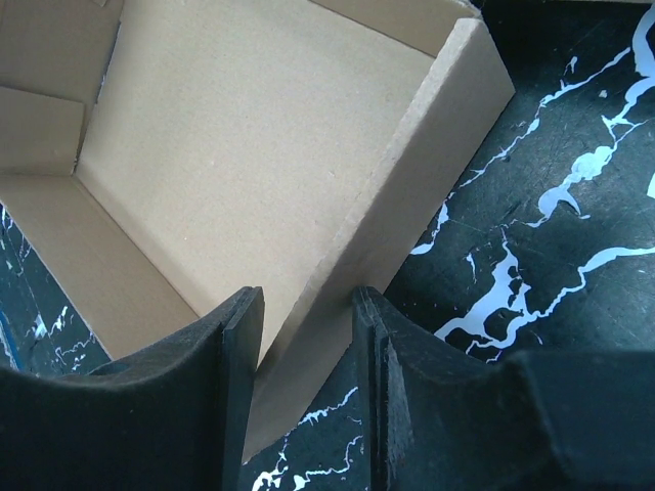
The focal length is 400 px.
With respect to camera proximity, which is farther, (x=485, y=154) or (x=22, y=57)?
(x=22, y=57)

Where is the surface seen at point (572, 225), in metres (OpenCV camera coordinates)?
(0.084, -0.008, 0.138)

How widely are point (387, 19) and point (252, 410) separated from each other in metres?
0.153

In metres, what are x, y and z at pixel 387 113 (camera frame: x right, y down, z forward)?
(0.025, -0.057, 0.169)

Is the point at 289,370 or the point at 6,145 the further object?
the point at 6,145

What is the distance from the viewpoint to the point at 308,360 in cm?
15.1

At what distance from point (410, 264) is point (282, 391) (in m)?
0.072

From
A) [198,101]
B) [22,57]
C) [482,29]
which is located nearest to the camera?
[482,29]

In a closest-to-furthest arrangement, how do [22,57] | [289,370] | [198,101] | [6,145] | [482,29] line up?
[482,29] < [289,370] < [198,101] < [22,57] < [6,145]

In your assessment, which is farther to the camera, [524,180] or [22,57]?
[22,57]

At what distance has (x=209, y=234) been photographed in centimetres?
23.0

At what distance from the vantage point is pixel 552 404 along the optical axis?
3.0cm

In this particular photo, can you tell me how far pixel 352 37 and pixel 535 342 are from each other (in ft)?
0.476

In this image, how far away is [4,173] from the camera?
0.291 m

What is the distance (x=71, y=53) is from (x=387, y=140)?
23.8 centimetres

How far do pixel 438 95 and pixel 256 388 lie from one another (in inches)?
4.13

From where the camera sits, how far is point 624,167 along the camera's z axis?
0.424 feet

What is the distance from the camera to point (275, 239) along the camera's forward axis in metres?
0.204

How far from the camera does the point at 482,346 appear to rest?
155mm

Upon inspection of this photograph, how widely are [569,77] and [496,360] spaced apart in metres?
0.104

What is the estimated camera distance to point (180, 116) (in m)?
0.242

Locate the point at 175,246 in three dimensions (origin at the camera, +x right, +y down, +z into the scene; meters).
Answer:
(-0.094, -0.002, 0.247)

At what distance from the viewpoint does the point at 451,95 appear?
0.107m
